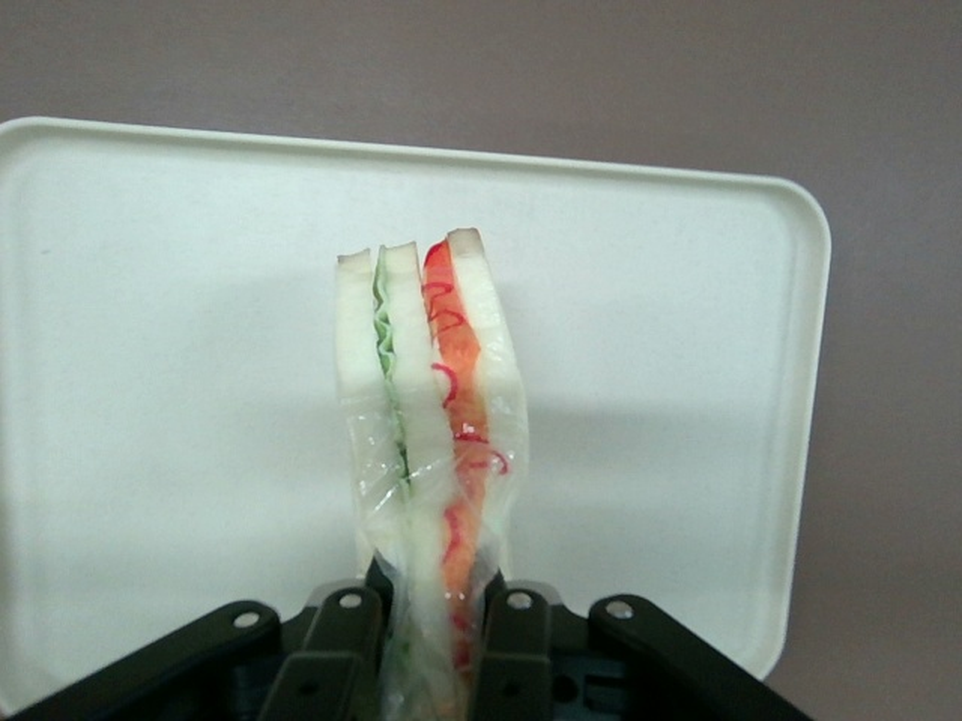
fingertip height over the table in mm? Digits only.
119
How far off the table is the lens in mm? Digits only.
275
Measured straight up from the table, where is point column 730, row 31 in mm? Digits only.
0
